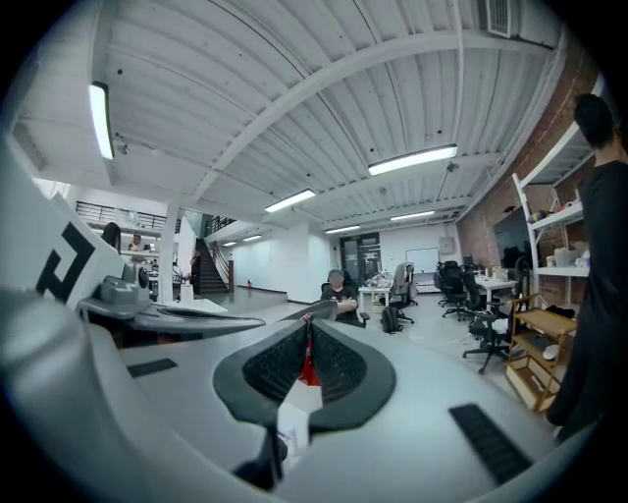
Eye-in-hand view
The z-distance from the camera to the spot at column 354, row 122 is 1.4 meters.
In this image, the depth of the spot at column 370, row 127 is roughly 1.5 meters.
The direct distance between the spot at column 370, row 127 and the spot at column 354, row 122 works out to 0.2 meters.
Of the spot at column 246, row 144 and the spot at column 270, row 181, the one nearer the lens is the spot at column 246, row 144.
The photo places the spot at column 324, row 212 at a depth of 4.4 meters.
